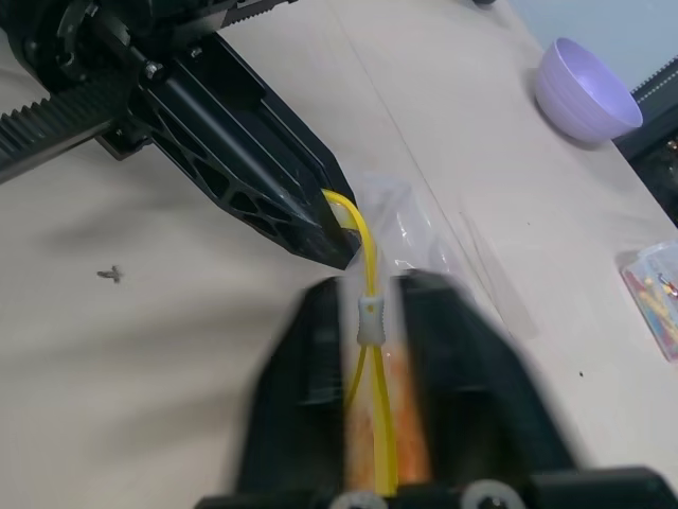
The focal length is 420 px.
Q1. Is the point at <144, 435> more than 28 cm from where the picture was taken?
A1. Nope

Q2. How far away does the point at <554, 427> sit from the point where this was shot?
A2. 6.2 cm

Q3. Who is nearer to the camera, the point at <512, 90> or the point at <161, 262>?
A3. The point at <161, 262>

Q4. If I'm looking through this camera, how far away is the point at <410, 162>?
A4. 28.1 cm

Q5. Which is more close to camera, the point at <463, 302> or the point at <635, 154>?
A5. The point at <463, 302>

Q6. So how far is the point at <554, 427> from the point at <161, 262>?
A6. 14.2 cm

